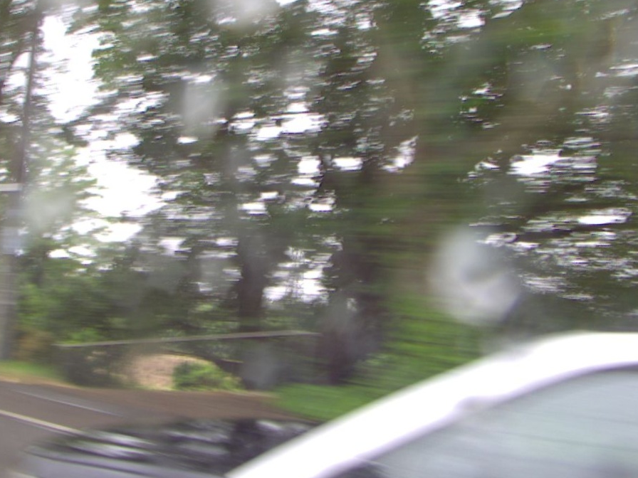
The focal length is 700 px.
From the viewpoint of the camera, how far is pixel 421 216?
8.87m

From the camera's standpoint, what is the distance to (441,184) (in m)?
8.70

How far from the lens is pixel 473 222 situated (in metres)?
8.83

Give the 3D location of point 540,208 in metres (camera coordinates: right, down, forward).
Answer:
(5.44, -0.65, 18.76)

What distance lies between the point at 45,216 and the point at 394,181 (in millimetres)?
30097

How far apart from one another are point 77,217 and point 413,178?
31.3 m

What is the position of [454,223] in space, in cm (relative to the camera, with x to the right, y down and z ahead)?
(156, -15, 867)

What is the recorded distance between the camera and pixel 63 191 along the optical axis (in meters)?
34.5

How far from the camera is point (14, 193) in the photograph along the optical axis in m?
11.0

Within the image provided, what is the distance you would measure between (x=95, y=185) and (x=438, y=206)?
95.5ft

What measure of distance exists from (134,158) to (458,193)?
21.0ft

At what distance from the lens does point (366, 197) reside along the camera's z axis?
50.5 ft

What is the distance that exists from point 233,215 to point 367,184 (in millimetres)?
4030

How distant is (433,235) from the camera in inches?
343

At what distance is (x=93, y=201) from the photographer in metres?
37.1

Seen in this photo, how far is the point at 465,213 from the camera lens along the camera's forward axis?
8.83 metres

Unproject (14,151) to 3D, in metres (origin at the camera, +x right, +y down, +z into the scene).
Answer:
(-4.93, -1.38, 11.06)
